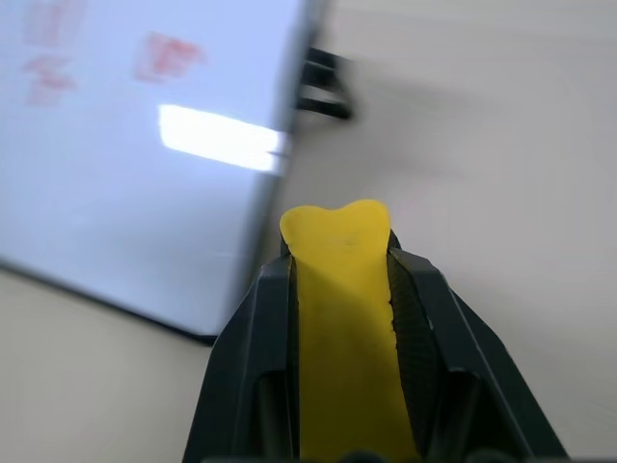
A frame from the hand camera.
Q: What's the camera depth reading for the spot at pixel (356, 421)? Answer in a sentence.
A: From the lens, the spot at pixel (356, 421) is about 3.1 in away.
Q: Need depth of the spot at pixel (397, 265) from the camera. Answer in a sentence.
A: From the look of it, the spot at pixel (397, 265) is 3.4 in from the camera.
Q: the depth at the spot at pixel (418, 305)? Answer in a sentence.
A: The estimated depth of the spot at pixel (418, 305) from the camera is 2.8 in.
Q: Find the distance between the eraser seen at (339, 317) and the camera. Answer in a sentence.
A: In this image, the depth of the eraser seen at (339, 317) is roughly 3.5 in.
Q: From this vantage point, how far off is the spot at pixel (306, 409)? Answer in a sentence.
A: The spot at pixel (306, 409) has a depth from the camera of 3.2 in.
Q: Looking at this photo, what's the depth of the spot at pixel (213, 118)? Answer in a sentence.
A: Seen from the camera, the spot at pixel (213, 118) lies at a depth of 6.5 in.
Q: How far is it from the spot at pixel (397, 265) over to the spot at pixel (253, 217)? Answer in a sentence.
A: The actual distance between the spot at pixel (397, 265) and the spot at pixel (253, 217) is close to 3.5 in.
